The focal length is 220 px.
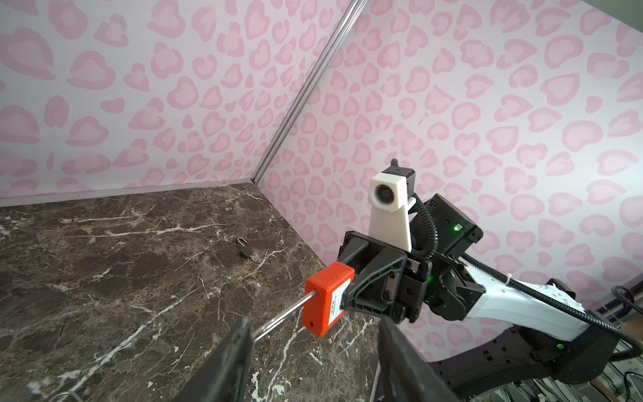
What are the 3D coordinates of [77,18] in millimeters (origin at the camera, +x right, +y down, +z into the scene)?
(-346, -251, 330)

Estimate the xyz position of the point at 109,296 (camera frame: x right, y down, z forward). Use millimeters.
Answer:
(-337, 149, 373)

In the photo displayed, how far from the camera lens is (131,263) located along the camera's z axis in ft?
1.408

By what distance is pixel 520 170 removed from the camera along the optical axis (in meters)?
0.616

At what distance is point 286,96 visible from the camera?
78.6cm

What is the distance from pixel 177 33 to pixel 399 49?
23.96 inches

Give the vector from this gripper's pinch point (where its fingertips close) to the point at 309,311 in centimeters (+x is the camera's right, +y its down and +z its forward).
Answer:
(-0.2, 2.8, 7.8)

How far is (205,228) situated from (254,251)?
0.143 meters

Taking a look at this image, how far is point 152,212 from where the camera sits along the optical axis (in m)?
0.536

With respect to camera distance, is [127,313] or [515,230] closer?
[127,313]

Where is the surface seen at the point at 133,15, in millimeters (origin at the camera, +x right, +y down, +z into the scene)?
(-298, -288, 374)

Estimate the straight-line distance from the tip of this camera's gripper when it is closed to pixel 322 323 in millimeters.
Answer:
82

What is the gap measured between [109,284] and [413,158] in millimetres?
796

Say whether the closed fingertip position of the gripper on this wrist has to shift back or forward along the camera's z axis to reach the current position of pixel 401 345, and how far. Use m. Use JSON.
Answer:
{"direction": "back", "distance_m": 0.019}

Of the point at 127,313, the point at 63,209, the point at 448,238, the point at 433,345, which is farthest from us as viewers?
the point at 433,345

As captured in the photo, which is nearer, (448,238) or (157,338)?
(448,238)

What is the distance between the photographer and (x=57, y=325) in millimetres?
314

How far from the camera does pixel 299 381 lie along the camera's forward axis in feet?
1.517

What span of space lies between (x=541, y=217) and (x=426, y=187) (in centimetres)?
28.9

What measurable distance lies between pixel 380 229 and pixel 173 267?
1.442 feet

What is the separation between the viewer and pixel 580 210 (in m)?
0.573

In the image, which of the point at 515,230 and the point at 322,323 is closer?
the point at 322,323

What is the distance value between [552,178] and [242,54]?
0.855m

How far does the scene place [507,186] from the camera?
0.633 m

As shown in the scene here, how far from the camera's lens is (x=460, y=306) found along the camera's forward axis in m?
0.288

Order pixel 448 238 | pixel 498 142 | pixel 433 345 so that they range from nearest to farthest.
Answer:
pixel 448 238, pixel 498 142, pixel 433 345

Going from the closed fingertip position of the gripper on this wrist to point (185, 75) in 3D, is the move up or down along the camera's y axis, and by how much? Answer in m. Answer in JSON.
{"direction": "up", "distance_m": 0.308}
